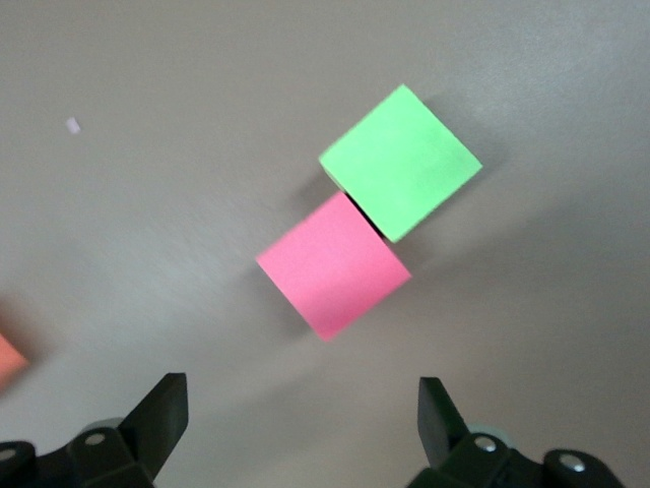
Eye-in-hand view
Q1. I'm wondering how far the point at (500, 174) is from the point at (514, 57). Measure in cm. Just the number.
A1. 7.4

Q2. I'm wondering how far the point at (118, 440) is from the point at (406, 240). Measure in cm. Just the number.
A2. 20.3

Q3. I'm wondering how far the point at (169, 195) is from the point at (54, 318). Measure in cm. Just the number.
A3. 12.9

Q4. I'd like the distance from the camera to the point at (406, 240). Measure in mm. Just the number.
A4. 266

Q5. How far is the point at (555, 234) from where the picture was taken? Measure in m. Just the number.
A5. 0.259

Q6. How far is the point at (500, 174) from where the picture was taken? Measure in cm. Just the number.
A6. 25.8

